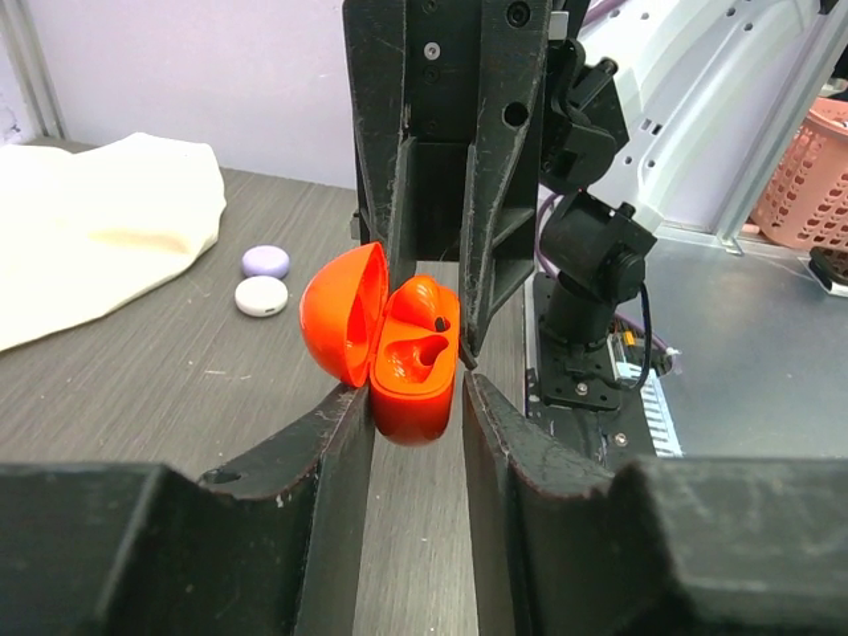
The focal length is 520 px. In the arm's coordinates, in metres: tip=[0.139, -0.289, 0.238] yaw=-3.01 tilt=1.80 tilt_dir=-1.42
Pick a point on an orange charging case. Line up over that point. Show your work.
Orange charging case: pixel (395, 343)
Spot straight below the gripper: (416, 378)
Gap right in the picture ~ -0.007 m
Gap up in the picture ~ -0.009 m (measured parallel to the ground, though from here the point appears above the landing spot)
Picture right, in the arm's axes = (cos(yaw), sin(yaw)) = (cos(-3.01), sin(-3.01)) = (-0.991, -0.131)
Picture up, in the arm's axes = (-sin(yaw), cos(yaw)) = (0.131, -0.991)
Move = gap right * picture right + gap up * picture up = -0.007 * (-0.991, -0.131) + (-0.009) * (0.131, -0.991) = (0.006, 0.010) m
New position = tip + move = (0.139, -0.289) + (0.006, 0.010) = (0.145, -0.279) m
Length of the move = sqrt(0.006**2 + 0.010**2) = 0.012 m
Lined up before the move (within 0.02 m)? 0.012 < 0.02, so yes
